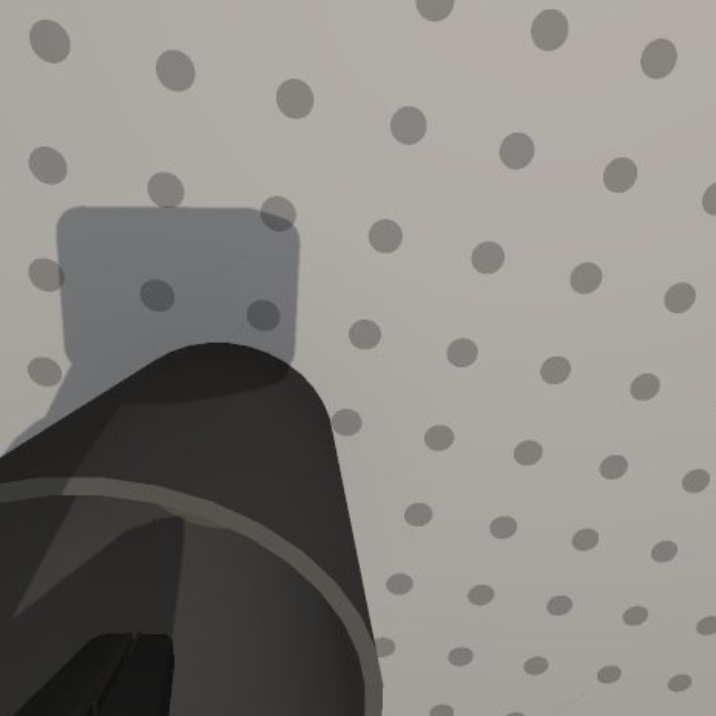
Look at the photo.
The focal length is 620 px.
Query: How far must I push the gripper forward so the fingertips line up with the point at (27, 108) in inches? Number only.
Result: 2.7
Query: Does the robot need to move its hand up or down, as its camera sees things, to point at the point at (346, 91)?
Result: up
Query: How far are the tips of the gripper jaws from the cup at (151, 559) in inches? Number only.
Result: 2.5
Query: How far is the point at (108, 372) from the fingertips, broken down into sideways, up-down and forward-back in inches?
Result: left 1.2, then up 0.9, then forward 2.9
